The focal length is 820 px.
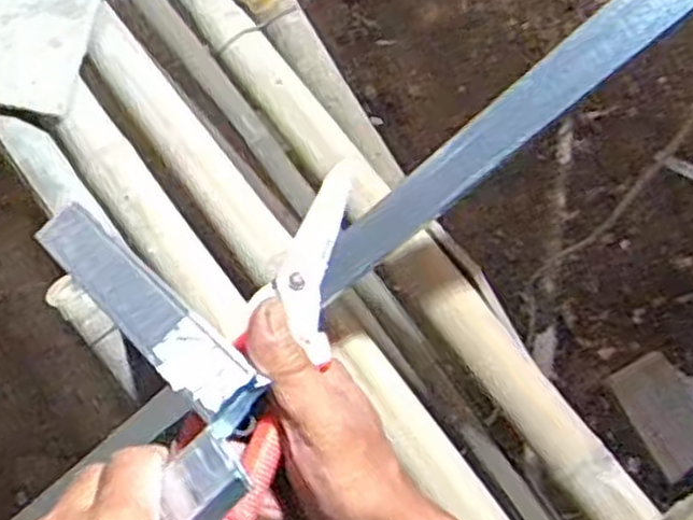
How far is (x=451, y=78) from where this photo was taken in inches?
102.94

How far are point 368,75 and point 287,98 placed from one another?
1.883m

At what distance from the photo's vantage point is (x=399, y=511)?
361 millimetres

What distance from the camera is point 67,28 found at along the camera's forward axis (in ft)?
2.822

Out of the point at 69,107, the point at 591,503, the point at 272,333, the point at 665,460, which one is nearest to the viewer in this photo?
the point at 272,333

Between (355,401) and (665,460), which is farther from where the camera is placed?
(665,460)

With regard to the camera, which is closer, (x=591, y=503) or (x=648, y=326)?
(x=591, y=503)

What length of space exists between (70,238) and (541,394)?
49.2 centimetres

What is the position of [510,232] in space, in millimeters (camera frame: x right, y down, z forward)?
(493, -84, 2462)

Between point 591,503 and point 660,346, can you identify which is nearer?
point 591,503

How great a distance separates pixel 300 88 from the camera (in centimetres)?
85.3

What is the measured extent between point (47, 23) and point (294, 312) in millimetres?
627

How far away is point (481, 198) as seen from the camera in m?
2.436

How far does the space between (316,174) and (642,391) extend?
1.879 m

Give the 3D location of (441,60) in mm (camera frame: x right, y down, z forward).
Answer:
(302, -631, 2594)

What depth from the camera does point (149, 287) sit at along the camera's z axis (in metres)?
0.378

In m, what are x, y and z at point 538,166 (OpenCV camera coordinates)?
(0.578, -0.282, 2.463)

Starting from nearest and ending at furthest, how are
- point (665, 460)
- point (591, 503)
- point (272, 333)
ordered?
point (272, 333), point (591, 503), point (665, 460)

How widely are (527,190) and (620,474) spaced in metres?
1.799

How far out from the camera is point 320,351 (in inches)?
14.72

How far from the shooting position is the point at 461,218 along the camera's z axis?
8.095 ft

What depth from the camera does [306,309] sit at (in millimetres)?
380

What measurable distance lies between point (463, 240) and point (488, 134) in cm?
191.9
